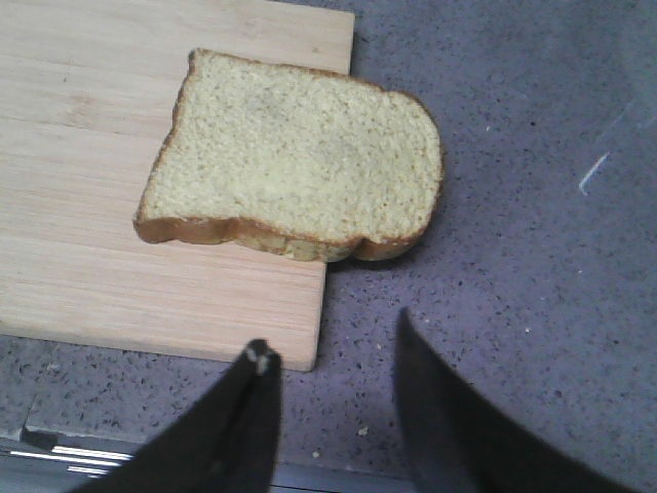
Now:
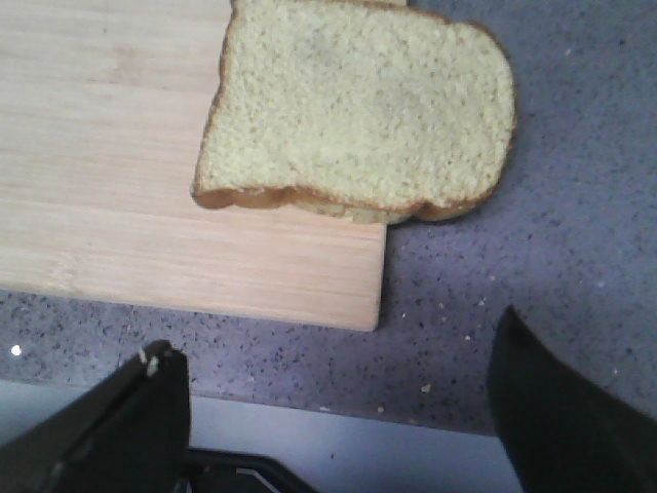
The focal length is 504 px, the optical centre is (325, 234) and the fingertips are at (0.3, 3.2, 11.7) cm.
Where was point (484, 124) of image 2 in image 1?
[415, 175]
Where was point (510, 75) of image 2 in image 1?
[437, 136]
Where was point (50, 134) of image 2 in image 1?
out of view
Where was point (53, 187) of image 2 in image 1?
out of view
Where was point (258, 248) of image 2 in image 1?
[197, 281]
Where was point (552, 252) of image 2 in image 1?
[481, 298]
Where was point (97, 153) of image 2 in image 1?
[40, 187]
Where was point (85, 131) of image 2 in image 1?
[31, 167]
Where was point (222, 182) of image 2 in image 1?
[166, 211]
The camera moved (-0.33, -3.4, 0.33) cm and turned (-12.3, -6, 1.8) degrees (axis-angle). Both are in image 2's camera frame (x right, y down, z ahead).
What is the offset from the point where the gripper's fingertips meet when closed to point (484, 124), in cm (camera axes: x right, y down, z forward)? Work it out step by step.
Same point in image 1: (415, 175)
Lens distortion: small
Without the rotation = (415, 175) rotated by (12.3, 6, -1.8) degrees = (473, 54)
Parallax in y = 54 - 124 = -70 px
Pixels from centre = 54 - 234 = -180 px
Depth = (focal length * move down - pixels from centre * move ahead) / parallax = (504 * (-3.4) - (-180) * 0.33) / (-70) = (-1713.6 - (-59.4)) / (-70) = -1654.2 / (-70) = 23.6 cm
Right of the camera = (x - centre x) * depth / focal length = (484 - 325) * 23.6 / 504 = 7.4 cm
Down from the camera = (y - centre y) * depth / focal length = (124 - 234) * 23.6 / 504 = -5.2 cm
Offset = (right, down, depth) - fingertips = (7.4, -5.2, 23.6) - (0.3, 3.2, 11.7) = (7.1, -8.4, 11.9) cm
Between the fingers? no
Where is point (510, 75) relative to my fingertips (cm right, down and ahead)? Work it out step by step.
Same point in image 1: (437, 136)
Lens distortion: small
Without the rotation = (437, 136) rotated by (12.3, 6, -1.8) degrees = (499, 7)
Parallax in y = 7 - 75 = -68 px
Pixels from centre = 7 - 234 = -227 px
Depth = (focal length * move down - pixels from centre * move ahead) / parallax = (504 * (-3.4) - (-227) * 0.33) / (-68) = (-1713.6 - (-74.91)) / (-68) = -1638.69 / (-68) = 24.1 cm
Right of the camera = (x - centre x) * depth / focal length = (510 - 325) * 24.1 / 504 = 8.8 cm
Down from the camera = (y - centre y) * depth / focal length = (75 - 234) * 24.1 / 504 = -7.6 cm
Offset = (right, down, depth) - fingertips = (8.8, -7.6, 24.1) - (0.3, 3.2, 11.7) = (8.5, -10.8, 12.4) cm
Between the fingers? no
